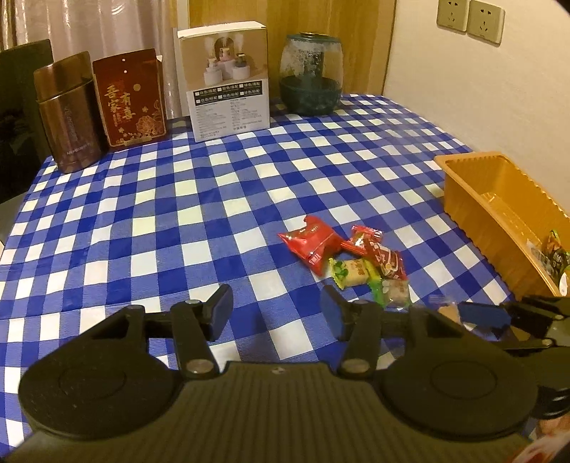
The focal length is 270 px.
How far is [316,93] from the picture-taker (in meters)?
0.451

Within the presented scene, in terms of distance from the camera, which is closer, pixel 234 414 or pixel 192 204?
pixel 234 414

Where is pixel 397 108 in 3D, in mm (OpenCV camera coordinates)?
(301, -293, 574)

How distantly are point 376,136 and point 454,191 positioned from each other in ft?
0.721

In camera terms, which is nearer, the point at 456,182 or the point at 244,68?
the point at 456,182

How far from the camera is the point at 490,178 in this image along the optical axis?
322mm

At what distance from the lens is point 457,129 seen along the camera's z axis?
470 mm

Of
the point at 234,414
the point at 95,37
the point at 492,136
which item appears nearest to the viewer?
the point at 234,414

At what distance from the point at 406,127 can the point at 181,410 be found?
586mm

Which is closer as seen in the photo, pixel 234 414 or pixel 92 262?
pixel 234 414

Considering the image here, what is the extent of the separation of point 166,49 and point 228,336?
129.5cm

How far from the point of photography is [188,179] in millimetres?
335

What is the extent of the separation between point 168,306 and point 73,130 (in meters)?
0.341

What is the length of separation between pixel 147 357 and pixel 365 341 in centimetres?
6.2

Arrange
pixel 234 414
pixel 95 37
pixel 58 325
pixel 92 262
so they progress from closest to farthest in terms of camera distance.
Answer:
pixel 234 414
pixel 58 325
pixel 92 262
pixel 95 37

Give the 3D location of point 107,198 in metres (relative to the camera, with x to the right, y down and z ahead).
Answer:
(-0.226, -0.035, 0.303)

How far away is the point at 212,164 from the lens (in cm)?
36.2

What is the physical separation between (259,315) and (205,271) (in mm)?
66

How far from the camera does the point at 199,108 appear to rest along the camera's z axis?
0.377 metres

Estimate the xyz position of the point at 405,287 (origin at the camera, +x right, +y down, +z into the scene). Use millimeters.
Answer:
(111, 54, 207)

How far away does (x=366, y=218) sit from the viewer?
28.9 centimetres

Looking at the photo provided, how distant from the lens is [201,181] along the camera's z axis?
0.333 metres

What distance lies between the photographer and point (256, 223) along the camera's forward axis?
0.922 ft
